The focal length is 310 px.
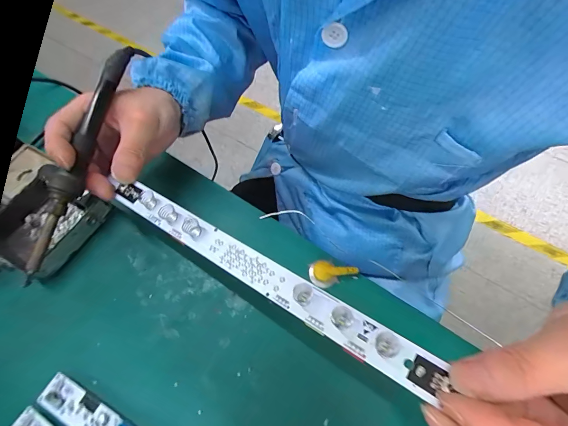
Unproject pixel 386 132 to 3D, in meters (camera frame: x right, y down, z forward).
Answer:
(0.089, -0.070, 0.272)

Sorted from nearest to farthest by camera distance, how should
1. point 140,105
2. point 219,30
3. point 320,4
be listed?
point 320,4 < point 140,105 < point 219,30

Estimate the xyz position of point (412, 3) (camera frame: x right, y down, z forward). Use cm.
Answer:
(7.8, -12.8, 19.2)

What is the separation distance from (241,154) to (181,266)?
1103mm

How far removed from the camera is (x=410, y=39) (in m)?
0.202

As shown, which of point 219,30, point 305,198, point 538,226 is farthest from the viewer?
point 538,226

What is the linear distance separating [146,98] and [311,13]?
0.157 metres

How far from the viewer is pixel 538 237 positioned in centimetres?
103.8

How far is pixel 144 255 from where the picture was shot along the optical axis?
0.977 ft

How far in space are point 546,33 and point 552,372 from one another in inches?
6.96

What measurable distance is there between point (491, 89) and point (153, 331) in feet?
1.030

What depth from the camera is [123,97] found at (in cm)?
26.6

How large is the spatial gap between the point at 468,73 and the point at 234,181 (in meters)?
1.142

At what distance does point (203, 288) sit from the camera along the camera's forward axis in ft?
0.915

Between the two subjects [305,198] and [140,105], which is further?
[305,198]

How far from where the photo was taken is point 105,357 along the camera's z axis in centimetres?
25.5

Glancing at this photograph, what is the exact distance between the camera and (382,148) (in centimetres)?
28.8

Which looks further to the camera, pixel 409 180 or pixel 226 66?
pixel 226 66

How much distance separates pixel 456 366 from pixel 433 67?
18.3 centimetres

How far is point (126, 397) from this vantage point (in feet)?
0.775

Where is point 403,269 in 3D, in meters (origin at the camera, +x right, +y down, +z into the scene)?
(0.160, 0.075, 0.420)

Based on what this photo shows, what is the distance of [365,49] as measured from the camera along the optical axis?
22.8cm

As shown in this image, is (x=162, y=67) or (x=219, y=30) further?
(x=219, y=30)
